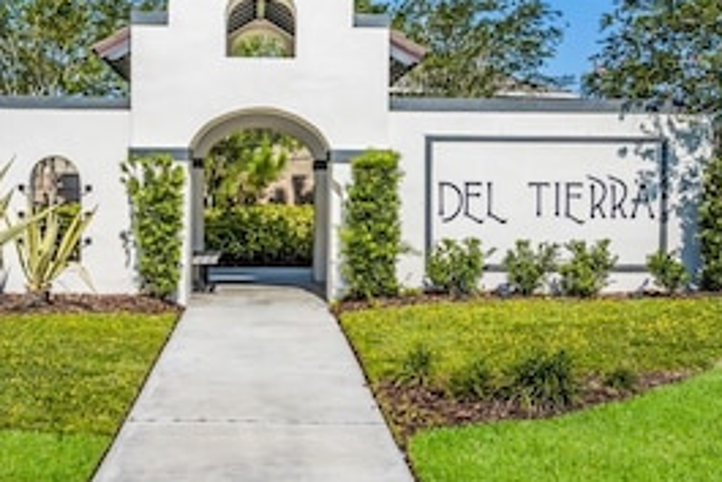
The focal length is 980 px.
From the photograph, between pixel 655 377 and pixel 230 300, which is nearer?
pixel 655 377

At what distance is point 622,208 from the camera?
15690mm

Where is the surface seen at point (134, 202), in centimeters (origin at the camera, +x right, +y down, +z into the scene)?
(-329, -55, 1385)

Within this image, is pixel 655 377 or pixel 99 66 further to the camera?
pixel 99 66

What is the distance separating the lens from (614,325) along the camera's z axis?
1215cm

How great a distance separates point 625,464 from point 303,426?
230 cm

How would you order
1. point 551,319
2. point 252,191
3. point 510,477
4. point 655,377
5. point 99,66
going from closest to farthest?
point 510,477 → point 655,377 → point 551,319 → point 99,66 → point 252,191

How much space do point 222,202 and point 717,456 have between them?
2047 cm

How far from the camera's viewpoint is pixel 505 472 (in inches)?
257

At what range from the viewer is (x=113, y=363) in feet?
31.0

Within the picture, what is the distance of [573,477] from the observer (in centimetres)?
649

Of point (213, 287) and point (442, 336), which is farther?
point (213, 287)

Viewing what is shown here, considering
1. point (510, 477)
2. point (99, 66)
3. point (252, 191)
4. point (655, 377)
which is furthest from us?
point (252, 191)

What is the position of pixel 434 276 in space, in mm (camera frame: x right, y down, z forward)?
(1026, 497, 14788)

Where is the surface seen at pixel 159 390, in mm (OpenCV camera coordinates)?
(-1798, 1325, 8598)

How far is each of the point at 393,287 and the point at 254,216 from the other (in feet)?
23.5

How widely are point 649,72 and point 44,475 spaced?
13.1 metres

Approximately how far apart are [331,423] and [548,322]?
5.13 meters

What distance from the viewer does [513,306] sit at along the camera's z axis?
13.7 m

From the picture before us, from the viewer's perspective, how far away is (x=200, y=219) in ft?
54.7

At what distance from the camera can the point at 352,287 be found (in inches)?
561

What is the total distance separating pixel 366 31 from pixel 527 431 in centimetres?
822

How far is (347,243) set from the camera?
14095mm
